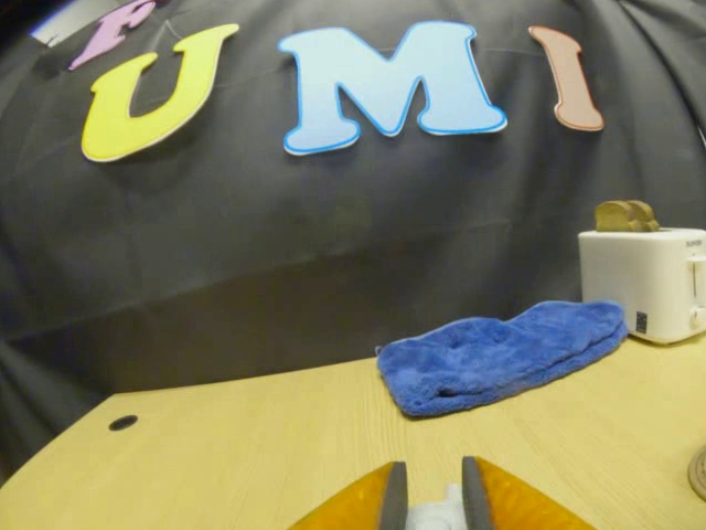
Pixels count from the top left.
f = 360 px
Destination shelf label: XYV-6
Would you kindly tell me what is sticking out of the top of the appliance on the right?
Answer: Slices of bread are sticking out of the top of the toaster.
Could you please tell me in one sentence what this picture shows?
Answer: A gripper faces a pale wooden table with a blue towel and a white toaster on it, in front of a dark cloth backdrop with colourful letters.
Tell me how far into the scene the rumpled blue towel at pixel [496, 353] sits, measured from the camera. I need it in meters. Return JSON.
Answer: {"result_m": 0.410}
Tell me the distance from the viewpoint to the pale wooden table at pixel [248, 436]. I need it in meters. Return JSON.
Answer: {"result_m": 0.358}
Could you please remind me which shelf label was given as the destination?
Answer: The destination shelf label is XYV-6.
At what distance from the camera does the white toaster at pixel [645, 282] appear, in meters? Return JSON.
Answer: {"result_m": 0.338}
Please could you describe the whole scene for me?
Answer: A pale wooden table holds a rumpled blue towel and, to its right, a white toaster with bread in it. Behind the table hangs a dark cloth with large colourful letters, including a yellow U, a blue M and an I. The orange and grey fingers of a gripper show at the bottom of the view.
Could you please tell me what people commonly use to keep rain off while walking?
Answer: An umbrella
how far between the white toaster at pixel [645, 282] and the pale wooden table at pixel [248, 436]
I need it in meters. Return JSON.
Answer: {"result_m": 0.546}
